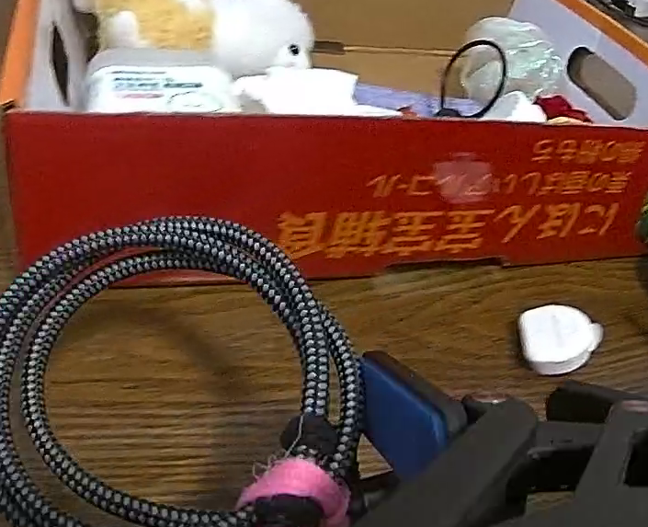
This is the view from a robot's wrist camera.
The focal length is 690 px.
[INFO] camera depth of pixel <431, 422> (centimeters): 11.8
[INFO] camera depth of pixel <594, 79> (centimeters): 38.9
[INFO] camera depth of pixel <476, 214> (centimeters): 25.5
[INFO] camera depth of pixel <516, 150> (centimeters): 23.8
[INFO] camera depth of pixel <93, 69> (centimeters): 27.0
[INFO] camera depth of pixel <4, 237> (centimeters): 24.5
[INFO] pixel <341, 476> camera distance (centimeters): 13.1
[INFO] spatial distance pixel <516, 150> to pixel <594, 79> (centimeters): 19.3
